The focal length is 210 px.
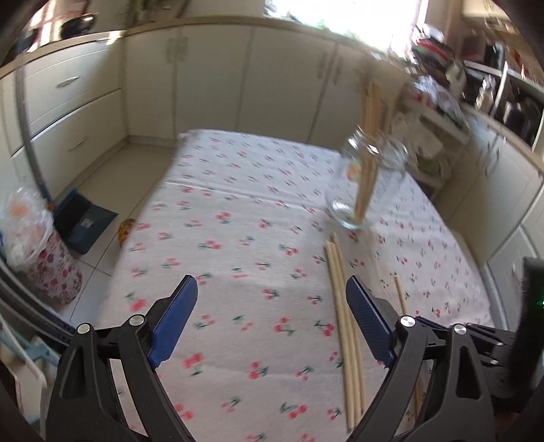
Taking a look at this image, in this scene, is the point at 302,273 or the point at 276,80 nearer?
the point at 302,273

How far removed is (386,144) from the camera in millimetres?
202

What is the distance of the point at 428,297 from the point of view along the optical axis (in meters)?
0.196

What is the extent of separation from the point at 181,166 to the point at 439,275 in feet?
1.351

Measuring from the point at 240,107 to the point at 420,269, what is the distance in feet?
3.263

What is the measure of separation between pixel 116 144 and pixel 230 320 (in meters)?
1.338

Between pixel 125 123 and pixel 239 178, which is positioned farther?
pixel 125 123

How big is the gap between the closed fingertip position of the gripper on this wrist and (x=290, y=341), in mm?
65

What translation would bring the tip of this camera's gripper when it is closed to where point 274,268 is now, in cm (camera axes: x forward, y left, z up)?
(6.5, -0.4, -1.0)

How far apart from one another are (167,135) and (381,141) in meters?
1.188

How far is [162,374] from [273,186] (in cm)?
25.8

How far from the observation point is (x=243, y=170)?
304 mm

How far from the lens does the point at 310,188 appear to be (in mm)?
307

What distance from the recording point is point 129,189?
817mm

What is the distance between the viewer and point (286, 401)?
10.9 cm

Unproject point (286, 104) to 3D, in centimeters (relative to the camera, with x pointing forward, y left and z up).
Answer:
(88.4, -7.3, 55.1)

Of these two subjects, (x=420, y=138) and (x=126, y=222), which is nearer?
(x=126, y=222)

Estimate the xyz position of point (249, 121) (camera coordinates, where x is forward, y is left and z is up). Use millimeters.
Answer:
(966, 108, 500)

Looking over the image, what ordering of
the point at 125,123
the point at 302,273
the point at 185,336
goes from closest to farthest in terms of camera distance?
the point at 185,336 < the point at 302,273 < the point at 125,123

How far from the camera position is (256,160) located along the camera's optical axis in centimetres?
33.2

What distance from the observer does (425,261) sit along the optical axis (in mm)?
241

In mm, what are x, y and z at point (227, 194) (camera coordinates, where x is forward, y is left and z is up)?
(257, 54, 33)

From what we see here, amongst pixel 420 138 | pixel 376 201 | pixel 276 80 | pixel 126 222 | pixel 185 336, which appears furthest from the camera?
pixel 276 80

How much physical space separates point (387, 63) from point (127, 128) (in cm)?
143.7

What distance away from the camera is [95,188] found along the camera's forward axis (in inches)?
30.34

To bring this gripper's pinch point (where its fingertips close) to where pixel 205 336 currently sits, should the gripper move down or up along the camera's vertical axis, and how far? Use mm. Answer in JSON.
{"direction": "down", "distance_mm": 52}

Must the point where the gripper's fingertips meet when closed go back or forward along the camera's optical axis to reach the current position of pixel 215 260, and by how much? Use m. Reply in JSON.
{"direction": "forward", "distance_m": 0.057}
